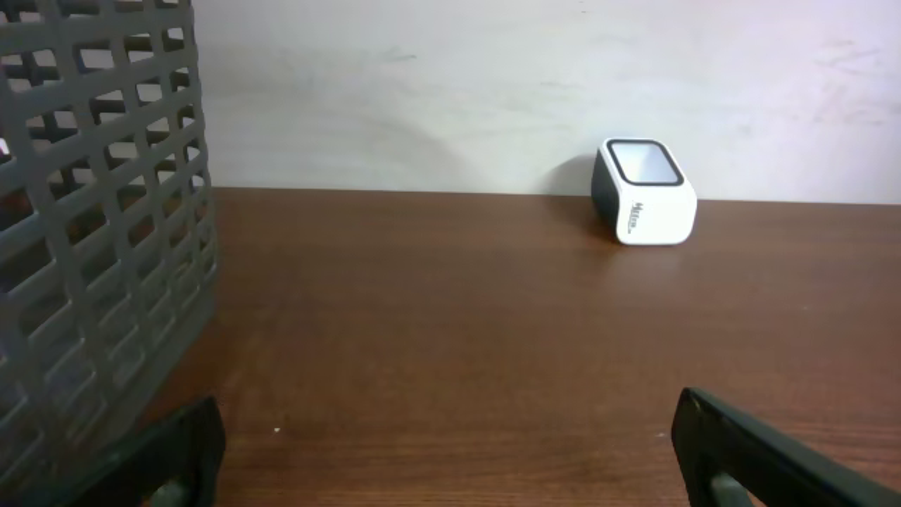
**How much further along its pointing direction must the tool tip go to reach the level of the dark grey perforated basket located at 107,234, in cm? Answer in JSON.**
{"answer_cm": 13.9}

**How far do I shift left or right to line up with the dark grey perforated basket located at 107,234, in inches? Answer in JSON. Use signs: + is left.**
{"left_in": 6.9}

